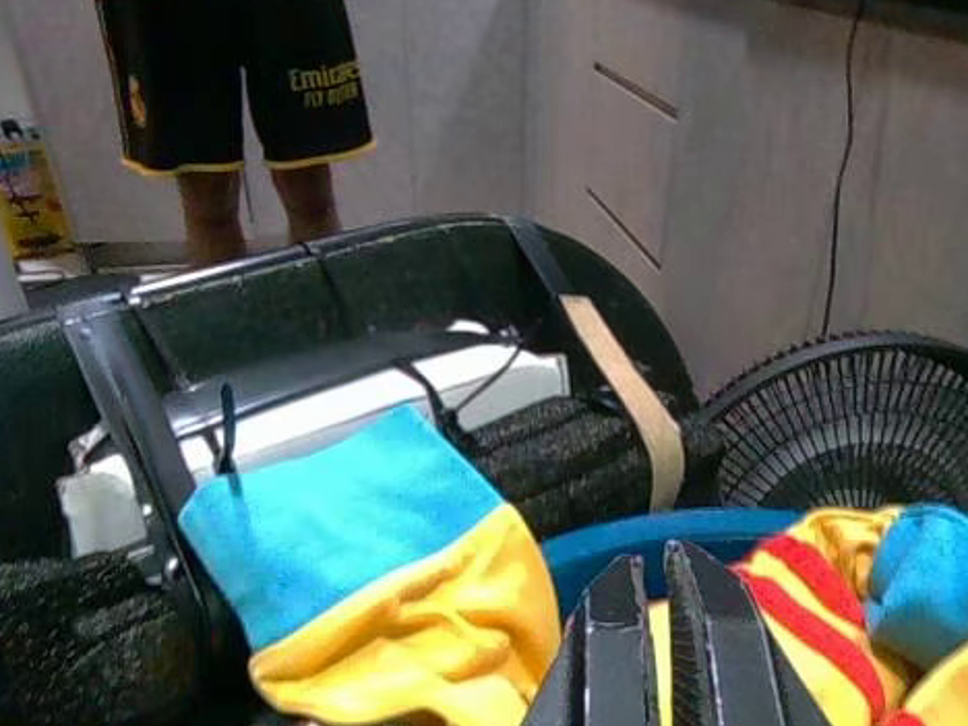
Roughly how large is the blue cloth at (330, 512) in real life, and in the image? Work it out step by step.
Actual size ≈ 9.2 cm
Edges: (213, 577), (448, 447)
Apparent size = √((448 - 213)² + (577 - 447)²) = 269 px
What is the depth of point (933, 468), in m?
0.607
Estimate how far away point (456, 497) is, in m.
0.287
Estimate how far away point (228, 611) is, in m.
0.248
